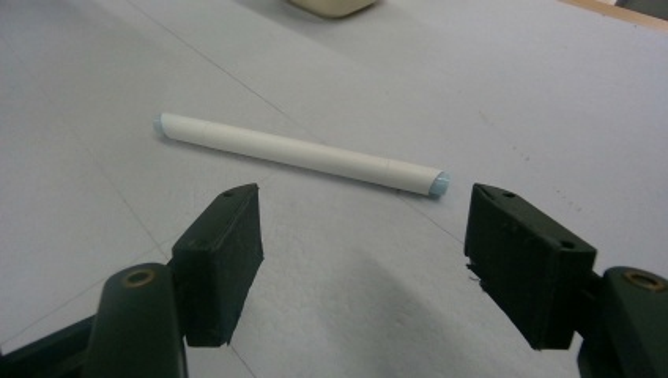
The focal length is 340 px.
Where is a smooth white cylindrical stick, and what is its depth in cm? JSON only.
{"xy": [393, 174], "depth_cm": 15.6}
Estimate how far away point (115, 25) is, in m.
0.258
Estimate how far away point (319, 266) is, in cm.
13.6
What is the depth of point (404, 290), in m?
0.131
